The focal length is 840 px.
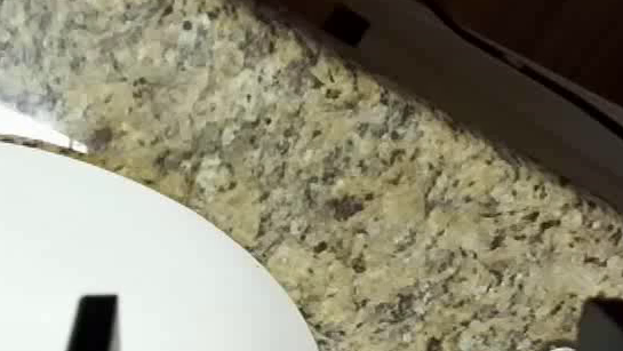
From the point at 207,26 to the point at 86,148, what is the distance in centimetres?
7.6

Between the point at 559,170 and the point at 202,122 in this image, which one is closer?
the point at 202,122

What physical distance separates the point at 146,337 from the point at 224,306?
0.04m

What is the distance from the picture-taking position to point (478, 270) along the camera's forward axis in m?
0.47

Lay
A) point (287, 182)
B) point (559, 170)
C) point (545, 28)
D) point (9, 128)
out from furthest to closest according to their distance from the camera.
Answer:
point (545, 28) → point (559, 170) → point (287, 182) → point (9, 128)

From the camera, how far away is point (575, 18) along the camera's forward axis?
4.598ft

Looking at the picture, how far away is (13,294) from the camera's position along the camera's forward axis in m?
0.39

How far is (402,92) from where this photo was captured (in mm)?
417

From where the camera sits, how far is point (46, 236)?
0.38 metres

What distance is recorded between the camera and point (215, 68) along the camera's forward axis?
14.63 inches

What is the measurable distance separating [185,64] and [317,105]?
0.218 feet

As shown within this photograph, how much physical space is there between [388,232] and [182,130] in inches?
4.95

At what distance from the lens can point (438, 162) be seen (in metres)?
0.43

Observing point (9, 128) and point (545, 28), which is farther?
point (545, 28)

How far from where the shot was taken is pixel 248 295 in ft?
1.41

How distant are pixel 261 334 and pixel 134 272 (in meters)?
0.08

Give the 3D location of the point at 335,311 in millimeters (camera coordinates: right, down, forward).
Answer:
(12, 73, 453)

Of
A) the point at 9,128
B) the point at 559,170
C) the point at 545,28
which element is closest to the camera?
the point at 9,128

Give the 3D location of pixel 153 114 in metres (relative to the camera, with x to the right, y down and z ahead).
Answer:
(-0.071, -0.027, 0.372)

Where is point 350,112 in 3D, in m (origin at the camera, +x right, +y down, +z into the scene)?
(0.017, -0.029, 0.403)

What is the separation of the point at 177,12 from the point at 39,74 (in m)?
0.06

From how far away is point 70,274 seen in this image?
1.289 ft
